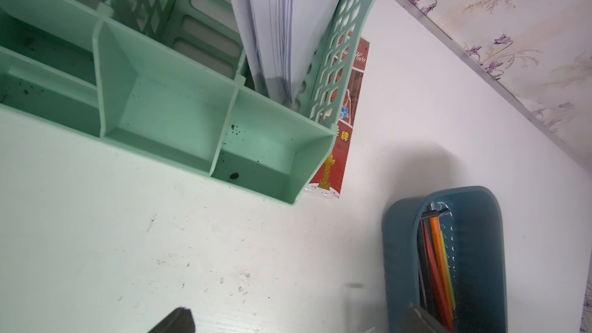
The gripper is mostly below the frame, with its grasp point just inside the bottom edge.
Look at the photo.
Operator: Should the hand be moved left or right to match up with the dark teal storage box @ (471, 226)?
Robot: right
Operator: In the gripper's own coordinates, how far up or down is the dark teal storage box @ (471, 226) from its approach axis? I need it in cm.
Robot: down: 10.2
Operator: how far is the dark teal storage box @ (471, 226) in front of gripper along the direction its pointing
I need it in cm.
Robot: 20.7
